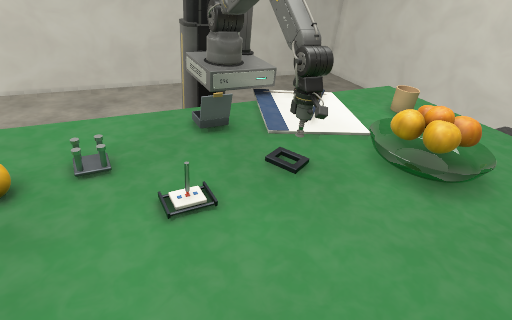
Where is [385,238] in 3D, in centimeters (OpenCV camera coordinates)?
(27.1, 16.4, 66.0)

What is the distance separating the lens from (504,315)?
20.77 inches

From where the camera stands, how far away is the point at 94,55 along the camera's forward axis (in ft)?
10.277

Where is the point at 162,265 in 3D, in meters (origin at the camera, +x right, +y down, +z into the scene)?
(-0.163, 0.184, 0.551)

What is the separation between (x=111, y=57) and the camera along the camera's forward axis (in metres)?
3.214

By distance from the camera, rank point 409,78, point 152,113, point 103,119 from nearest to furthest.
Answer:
point 103,119
point 152,113
point 409,78

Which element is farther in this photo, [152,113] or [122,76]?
[122,76]

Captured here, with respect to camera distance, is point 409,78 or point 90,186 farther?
point 409,78

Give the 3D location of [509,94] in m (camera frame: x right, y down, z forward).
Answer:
(2.236, -0.578, 2.786)

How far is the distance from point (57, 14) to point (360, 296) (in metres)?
3.387

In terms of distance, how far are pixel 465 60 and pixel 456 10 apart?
0.486 metres

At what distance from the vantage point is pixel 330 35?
4399mm

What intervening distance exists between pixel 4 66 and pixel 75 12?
2.605ft

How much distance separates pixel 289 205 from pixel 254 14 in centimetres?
350.3

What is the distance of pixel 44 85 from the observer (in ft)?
10.021

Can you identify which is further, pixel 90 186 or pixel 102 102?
pixel 102 102

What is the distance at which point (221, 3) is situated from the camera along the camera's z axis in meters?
1.097

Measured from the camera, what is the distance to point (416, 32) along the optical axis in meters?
3.422

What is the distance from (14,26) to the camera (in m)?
2.731

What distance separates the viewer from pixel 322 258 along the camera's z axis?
0.598 metres

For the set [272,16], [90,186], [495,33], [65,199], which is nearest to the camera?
[65,199]

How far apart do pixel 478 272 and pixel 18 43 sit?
3.578 meters

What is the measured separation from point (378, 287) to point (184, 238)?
36.4 centimetres
